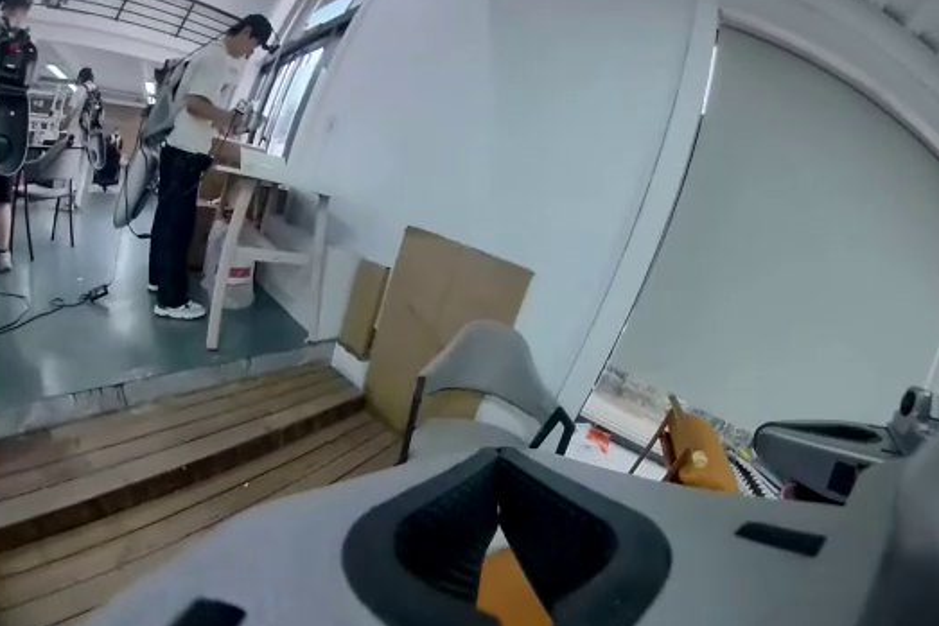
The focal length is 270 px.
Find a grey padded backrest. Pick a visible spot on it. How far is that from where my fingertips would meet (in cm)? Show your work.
Where the fingertips would meet: pixel (512, 443), depth ≈ 11.0 cm
Grey padded backrest: pixel (487, 359), depth ≈ 97.7 cm
Forward = object depth - fingertip depth = 97.7 - 11.0 = 86.7 cm
Right of the fingertips ≈ -3.2 cm
Down from the fingertips ≈ 9.3 cm
Total distance = sqrt(forward^2 + right^2 + down^2) = sqrt(86.7^2 + (-3.2)^2 + 9.3^2) = 87.3 cm
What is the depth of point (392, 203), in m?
1.214
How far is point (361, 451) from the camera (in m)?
1.003
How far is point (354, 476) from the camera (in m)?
0.879
